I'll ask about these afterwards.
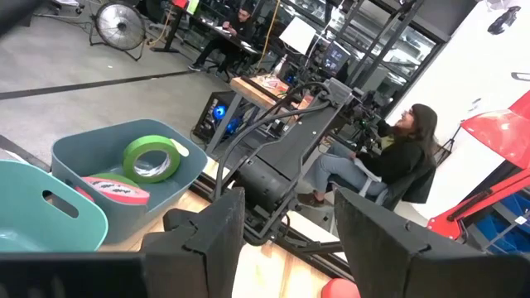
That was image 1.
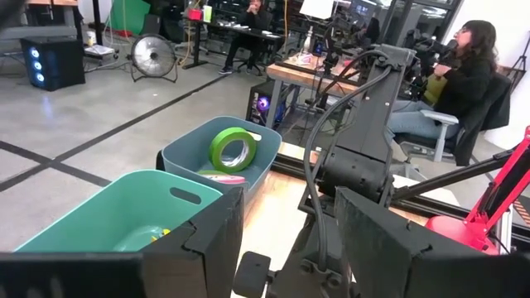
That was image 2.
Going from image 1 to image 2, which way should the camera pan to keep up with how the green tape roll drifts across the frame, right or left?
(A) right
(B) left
(A)
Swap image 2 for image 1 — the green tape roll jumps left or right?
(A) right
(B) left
(B)
